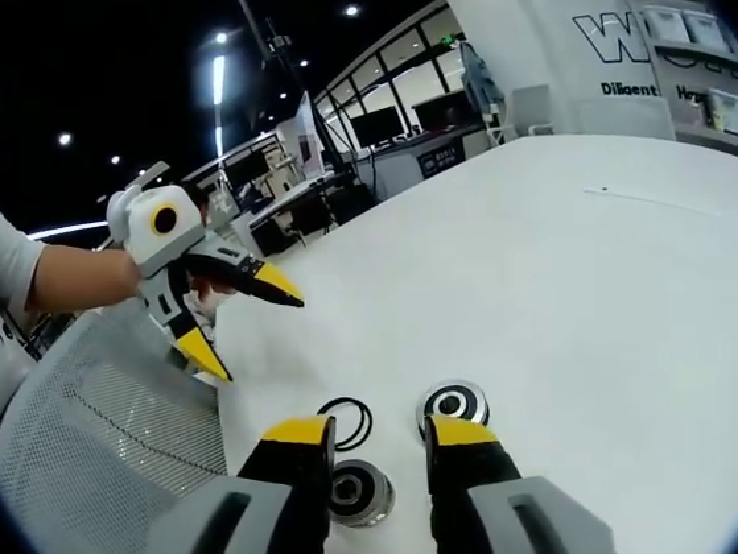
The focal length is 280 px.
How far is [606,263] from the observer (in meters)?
0.195

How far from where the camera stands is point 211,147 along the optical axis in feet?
13.239

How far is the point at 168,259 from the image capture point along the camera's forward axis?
0.206 m

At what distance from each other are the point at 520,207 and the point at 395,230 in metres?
0.215

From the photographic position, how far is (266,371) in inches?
10.87

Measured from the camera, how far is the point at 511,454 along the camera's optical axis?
11.6cm

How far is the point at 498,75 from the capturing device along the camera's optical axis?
1.722 m

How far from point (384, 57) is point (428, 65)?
0.812 m

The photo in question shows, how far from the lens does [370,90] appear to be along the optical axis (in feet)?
12.695

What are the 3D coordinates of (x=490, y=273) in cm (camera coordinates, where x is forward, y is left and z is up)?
(26.5, -12.3, 0.4)

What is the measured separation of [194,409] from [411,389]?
23.6 cm

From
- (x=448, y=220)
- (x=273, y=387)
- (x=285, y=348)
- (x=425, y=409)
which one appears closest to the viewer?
(x=425, y=409)

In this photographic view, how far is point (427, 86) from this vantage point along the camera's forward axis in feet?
10.257

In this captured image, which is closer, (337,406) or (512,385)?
(512,385)

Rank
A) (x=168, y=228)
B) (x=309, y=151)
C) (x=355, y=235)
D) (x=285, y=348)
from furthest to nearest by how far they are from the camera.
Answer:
1. (x=309, y=151)
2. (x=355, y=235)
3. (x=285, y=348)
4. (x=168, y=228)

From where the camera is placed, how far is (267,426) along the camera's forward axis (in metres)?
0.205

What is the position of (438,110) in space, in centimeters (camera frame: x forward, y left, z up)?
(265.3, -77.1, 186.7)

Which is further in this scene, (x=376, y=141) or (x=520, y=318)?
(x=376, y=141)

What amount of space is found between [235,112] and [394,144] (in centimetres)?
294.8

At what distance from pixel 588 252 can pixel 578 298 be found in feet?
0.248

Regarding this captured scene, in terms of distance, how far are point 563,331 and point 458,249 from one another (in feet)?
0.607

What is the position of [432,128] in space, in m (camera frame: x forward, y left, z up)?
(2.660, -0.676, 1.603)

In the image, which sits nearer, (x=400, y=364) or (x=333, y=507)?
(x=333, y=507)
